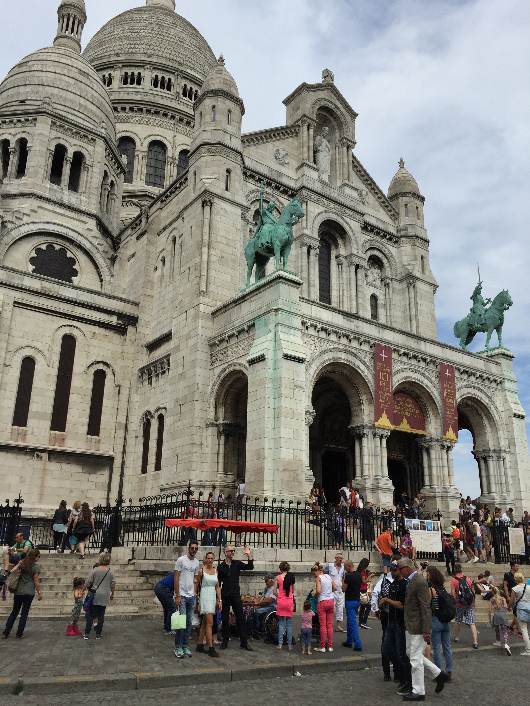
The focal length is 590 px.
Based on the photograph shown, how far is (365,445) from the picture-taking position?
2289 cm

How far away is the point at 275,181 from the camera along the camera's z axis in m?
30.0

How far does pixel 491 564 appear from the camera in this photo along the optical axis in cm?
2031

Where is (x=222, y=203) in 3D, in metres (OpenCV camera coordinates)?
(-1.92, -6.76, 26.59)

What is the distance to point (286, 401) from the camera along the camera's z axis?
64.0 ft

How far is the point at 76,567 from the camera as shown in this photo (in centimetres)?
1580

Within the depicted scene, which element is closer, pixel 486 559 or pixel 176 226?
pixel 486 559

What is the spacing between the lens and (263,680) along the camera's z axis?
9227 mm

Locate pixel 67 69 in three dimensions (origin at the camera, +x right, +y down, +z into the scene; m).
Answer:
(-11.89, -17.05, 35.44)

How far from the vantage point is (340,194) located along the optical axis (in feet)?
106

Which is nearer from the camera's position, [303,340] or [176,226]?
[303,340]

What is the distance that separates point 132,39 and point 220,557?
51.2 metres

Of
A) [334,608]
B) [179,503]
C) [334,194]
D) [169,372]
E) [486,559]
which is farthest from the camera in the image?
[334,194]

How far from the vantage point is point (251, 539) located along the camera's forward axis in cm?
1686

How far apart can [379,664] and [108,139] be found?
3268 cm

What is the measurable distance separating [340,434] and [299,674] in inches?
752

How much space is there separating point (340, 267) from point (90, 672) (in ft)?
83.5

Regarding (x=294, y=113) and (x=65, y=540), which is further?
(x=294, y=113)

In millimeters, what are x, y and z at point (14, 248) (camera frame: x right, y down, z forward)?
(-12664, -5285, 29734)

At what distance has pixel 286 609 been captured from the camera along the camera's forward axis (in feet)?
36.2

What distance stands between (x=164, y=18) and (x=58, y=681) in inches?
2327

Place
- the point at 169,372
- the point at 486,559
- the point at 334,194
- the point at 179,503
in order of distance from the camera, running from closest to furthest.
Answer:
1. the point at 179,503
2. the point at 486,559
3. the point at 169,372
4. the point at 334,194

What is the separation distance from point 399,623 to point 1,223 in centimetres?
2755
